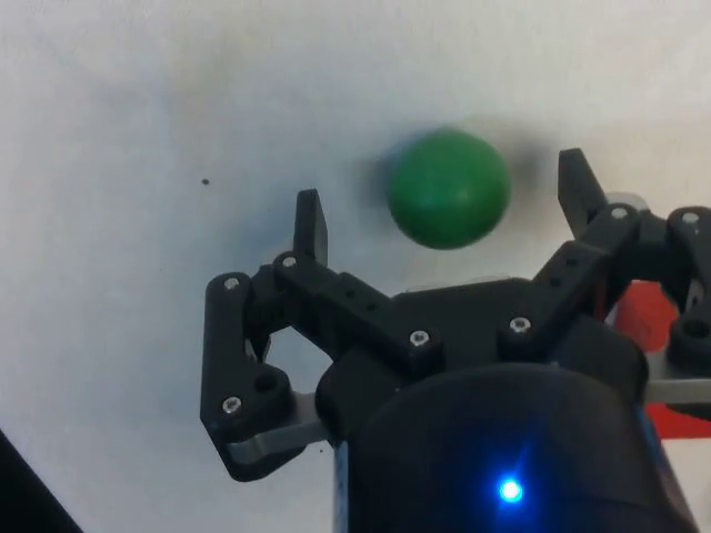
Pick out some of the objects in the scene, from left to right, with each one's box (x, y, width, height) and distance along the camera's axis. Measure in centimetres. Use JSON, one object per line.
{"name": "green ball", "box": [388, 130, 122, 119], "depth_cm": 22.5}
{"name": "red object", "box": [615, 282, 96, 157], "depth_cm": 28.8}

